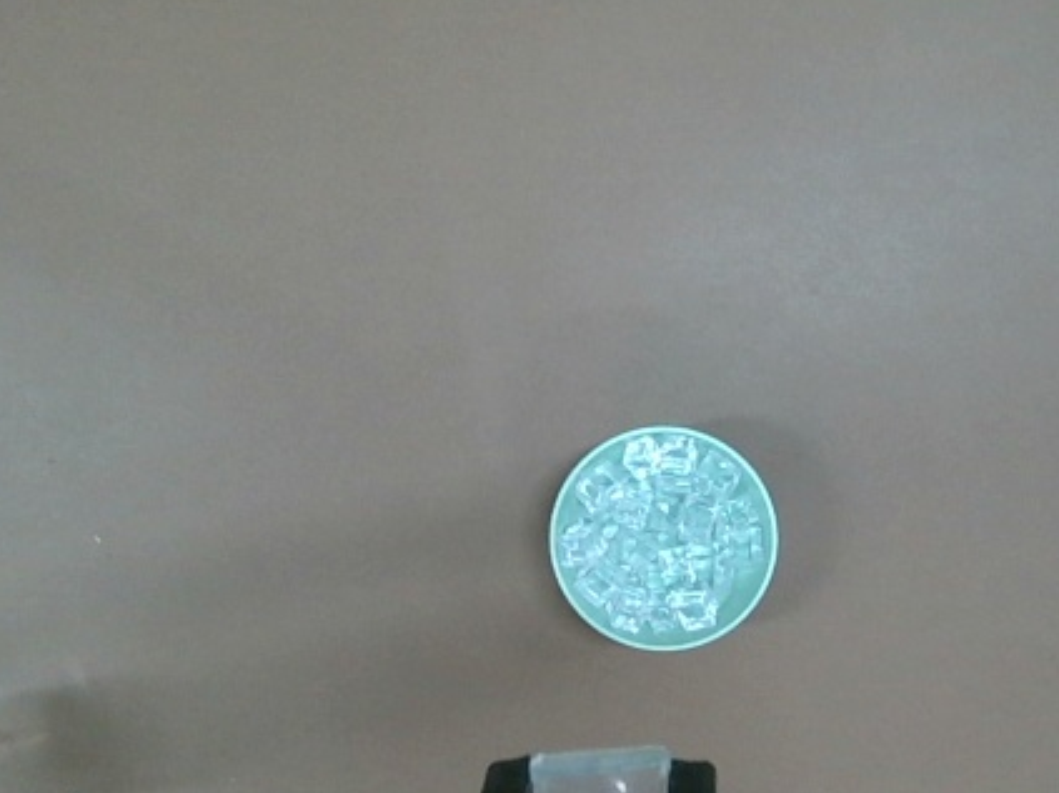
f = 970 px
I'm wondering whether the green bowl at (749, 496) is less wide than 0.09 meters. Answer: No
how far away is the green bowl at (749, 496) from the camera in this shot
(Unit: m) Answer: 0.578 meters
